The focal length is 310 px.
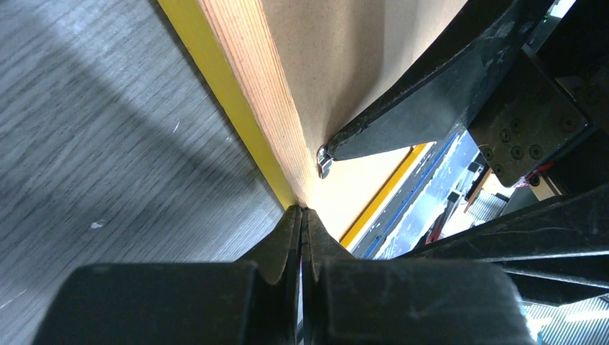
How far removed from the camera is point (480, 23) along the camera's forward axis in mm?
109

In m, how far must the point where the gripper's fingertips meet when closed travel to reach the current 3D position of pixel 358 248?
0.235

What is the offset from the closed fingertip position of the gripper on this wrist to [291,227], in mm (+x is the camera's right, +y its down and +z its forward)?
(-2, 1, -38)

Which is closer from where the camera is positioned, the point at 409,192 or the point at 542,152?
the point at 542,152

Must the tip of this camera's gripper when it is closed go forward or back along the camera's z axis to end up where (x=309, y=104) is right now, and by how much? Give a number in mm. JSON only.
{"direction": "back", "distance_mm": 21}

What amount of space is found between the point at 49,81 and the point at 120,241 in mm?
54

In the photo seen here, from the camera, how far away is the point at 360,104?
0.169m

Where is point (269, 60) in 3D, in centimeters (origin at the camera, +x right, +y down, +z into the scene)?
(-1.0, -3.4, 9.3)

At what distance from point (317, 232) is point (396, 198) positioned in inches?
11.50

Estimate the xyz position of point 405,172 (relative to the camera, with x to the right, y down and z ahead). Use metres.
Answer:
(0.096, -0.002, 0.292)

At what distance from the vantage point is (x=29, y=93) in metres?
0.063

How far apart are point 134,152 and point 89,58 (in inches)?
1.08

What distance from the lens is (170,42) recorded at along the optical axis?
7.9 centimetres

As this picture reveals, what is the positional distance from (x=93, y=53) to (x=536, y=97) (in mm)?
150

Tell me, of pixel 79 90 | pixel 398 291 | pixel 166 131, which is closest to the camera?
pixel 398 291

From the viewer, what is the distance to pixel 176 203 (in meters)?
0.109

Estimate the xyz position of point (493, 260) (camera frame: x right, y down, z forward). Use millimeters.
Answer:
(58, 26, 95)

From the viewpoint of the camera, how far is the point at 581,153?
124 mm

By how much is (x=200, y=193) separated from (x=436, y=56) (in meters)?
0.105

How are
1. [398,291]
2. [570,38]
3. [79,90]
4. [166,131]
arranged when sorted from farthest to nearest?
[570,38] → [166,131] → [79,90] → [398,291]

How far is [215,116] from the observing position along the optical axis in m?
0.103

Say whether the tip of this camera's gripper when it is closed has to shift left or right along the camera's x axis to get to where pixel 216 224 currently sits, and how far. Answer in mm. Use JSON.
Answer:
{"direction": "left", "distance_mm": 35}

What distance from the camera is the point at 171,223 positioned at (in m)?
0.113

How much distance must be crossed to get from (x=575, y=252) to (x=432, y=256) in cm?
3.9

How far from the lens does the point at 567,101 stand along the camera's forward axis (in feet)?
0.366

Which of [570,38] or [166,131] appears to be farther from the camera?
[570,38]

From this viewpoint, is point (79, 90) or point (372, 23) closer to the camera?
point (79, 90)
